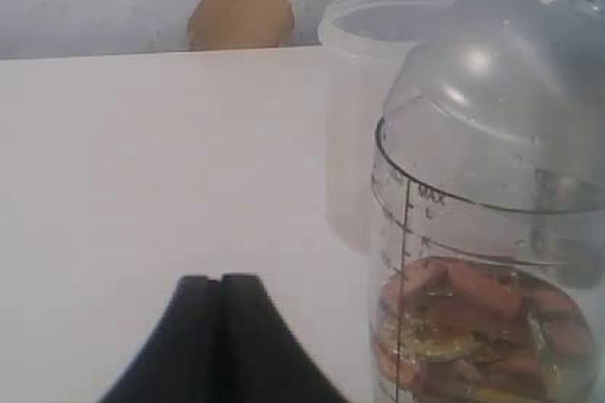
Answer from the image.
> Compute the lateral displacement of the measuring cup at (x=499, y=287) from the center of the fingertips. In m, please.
Right 0.096 metres.
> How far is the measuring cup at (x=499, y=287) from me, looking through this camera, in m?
0.240 metres.
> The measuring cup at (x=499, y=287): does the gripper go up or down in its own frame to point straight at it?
Down.
